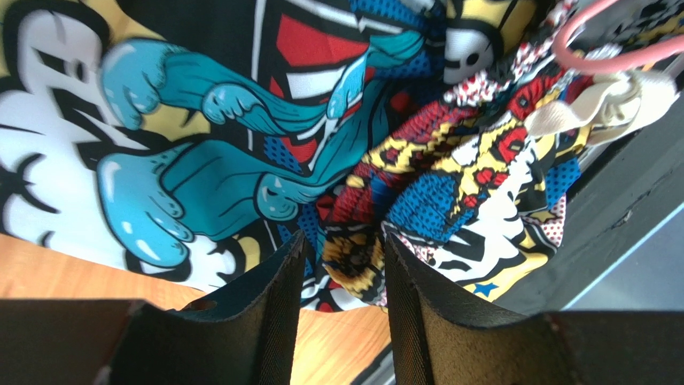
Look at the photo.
Which way is the drawstring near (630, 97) from the gripper, left or right?
A) left
B) right
B
Distance from the jaw tips to the drawstring along the approach axis?
A) 2.0 in
B) 3.0 in
A
